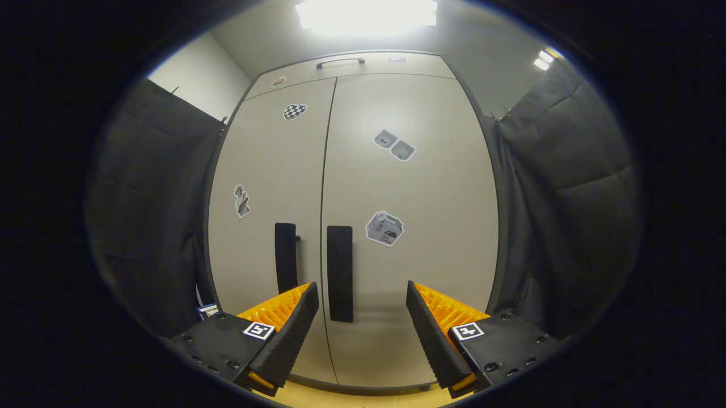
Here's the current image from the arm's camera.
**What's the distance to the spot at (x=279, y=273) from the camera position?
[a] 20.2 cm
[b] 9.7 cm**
[a] 20.2 cm

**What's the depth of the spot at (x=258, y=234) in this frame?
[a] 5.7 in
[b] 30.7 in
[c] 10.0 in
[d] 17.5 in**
[c] 10.0 in

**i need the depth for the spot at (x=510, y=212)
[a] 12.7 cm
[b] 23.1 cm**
[b] 23.1 cm

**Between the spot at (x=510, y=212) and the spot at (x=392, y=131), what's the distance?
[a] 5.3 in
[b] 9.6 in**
[b] 9.6 in

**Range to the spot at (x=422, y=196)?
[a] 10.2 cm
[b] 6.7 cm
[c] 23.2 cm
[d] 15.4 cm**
[c] 23.2 cm

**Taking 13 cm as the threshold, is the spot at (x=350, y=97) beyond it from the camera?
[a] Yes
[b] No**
[a] Yes

